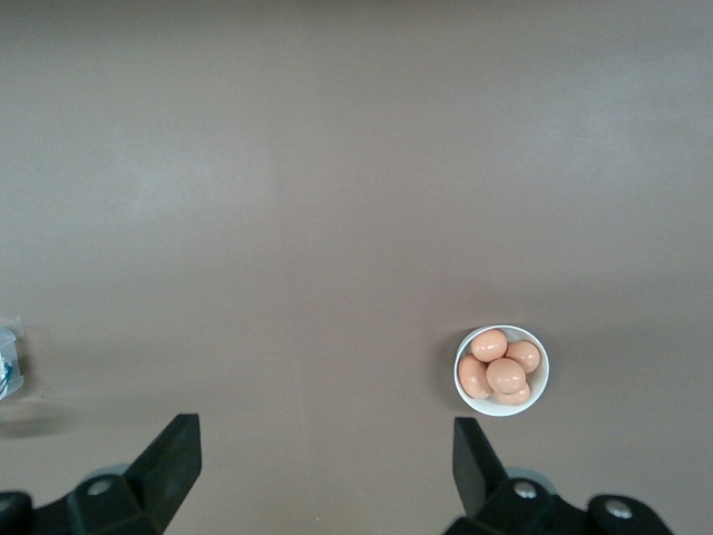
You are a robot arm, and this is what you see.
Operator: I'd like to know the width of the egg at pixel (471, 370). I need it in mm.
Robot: 34mm
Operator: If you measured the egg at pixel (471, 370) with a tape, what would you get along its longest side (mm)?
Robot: 56mm
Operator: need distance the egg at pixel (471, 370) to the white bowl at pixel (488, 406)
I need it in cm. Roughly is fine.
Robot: 5cm
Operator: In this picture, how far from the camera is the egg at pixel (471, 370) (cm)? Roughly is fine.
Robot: 54cm
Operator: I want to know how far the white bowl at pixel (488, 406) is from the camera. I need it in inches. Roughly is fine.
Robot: 21in
